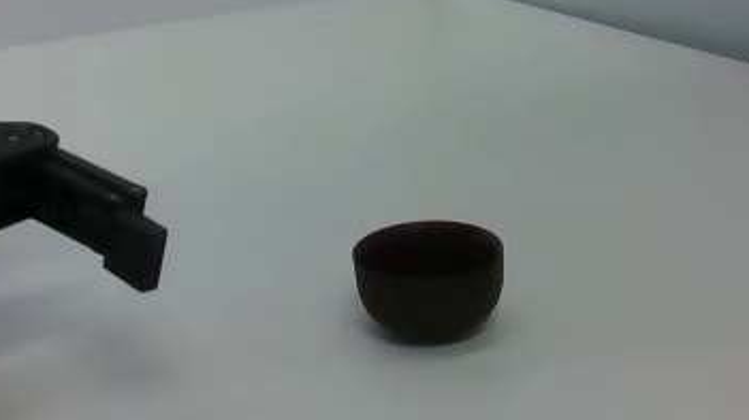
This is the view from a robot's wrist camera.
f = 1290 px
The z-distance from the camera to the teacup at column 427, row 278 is 0.414 metres.
